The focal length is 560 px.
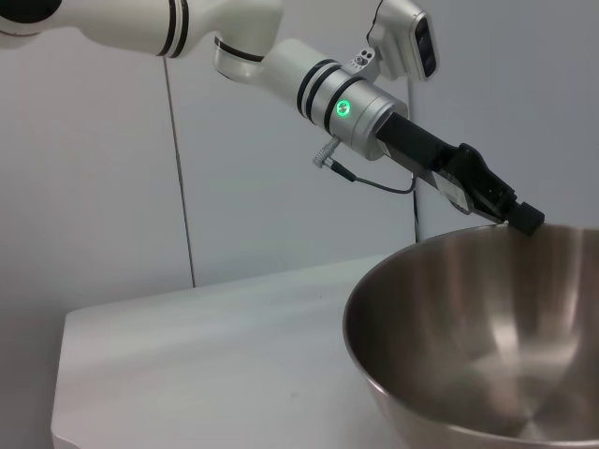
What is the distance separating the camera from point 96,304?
2.766ft

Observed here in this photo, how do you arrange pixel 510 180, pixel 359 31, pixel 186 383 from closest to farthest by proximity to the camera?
pixel 186 383, pixel 510 180, pixel 359 31

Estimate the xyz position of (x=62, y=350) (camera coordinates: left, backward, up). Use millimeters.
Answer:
(278, -654, -142)

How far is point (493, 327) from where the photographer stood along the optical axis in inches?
17.76

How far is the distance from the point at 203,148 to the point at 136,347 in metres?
0.348

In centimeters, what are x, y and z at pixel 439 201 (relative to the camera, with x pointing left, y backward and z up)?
(-22.5, -95.8, 4.1)

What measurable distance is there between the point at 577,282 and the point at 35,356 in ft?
2.387

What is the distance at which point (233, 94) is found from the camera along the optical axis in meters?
0.877

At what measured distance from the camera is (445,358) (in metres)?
0.438

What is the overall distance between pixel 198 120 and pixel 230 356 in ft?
1.369

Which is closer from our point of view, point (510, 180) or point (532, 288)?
point (532, 288)

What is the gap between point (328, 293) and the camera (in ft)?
2.598

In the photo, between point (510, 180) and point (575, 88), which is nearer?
point (575, 88)

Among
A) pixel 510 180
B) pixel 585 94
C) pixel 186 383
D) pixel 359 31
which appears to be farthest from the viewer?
pixel 359 31

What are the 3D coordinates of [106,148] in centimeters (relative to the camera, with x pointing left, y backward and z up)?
(28.8, -82.4, 11.2)

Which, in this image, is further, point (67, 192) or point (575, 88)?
point (67, 192)

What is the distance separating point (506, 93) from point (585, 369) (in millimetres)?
451

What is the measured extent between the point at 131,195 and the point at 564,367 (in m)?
0.634

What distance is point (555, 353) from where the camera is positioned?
0.432 m

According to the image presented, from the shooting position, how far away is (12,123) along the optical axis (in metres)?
0.778

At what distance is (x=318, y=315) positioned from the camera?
0.693 m

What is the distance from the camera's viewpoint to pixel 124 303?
0.841 metres

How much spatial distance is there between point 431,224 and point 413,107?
8.12 inches
